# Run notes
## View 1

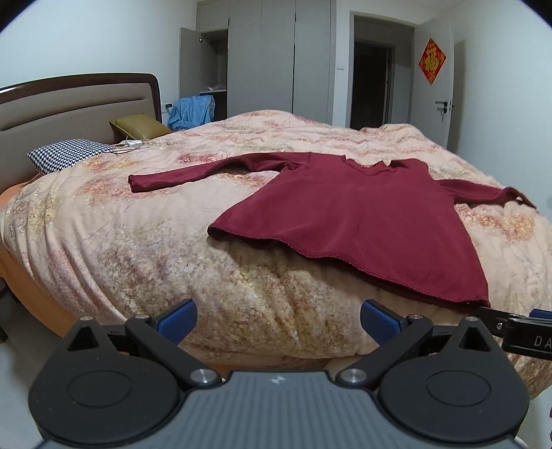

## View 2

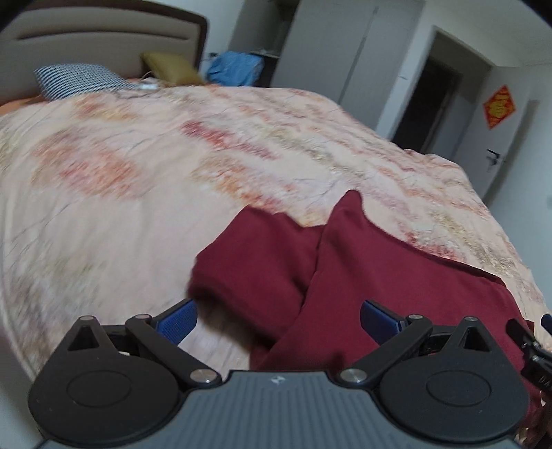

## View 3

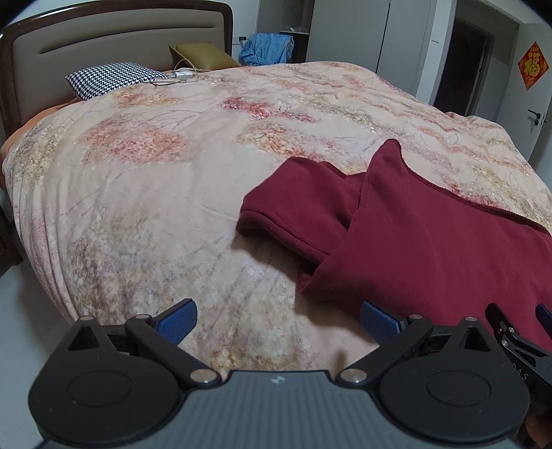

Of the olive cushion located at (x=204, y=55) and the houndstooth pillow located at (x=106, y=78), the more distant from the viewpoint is the olive cushion.
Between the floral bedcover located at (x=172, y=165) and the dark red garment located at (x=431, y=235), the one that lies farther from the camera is the floral bedcover.
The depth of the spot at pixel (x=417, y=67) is 6.3 feet.
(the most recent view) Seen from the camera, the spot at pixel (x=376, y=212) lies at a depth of 0.8 feet.
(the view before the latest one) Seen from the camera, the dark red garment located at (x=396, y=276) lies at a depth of 1.0 feet.
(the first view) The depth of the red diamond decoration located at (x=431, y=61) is 6.1 feet.
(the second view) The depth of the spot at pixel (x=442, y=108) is 10.4 feet.
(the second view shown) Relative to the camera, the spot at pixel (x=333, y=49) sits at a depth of 7.1 feet.
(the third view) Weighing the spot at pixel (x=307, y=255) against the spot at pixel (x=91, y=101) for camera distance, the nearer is the spot at pixel (x=307, y=255).
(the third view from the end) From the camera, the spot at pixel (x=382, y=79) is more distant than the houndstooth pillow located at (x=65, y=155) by 9.1 feet.
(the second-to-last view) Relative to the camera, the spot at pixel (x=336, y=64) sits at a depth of 7.3 feet.
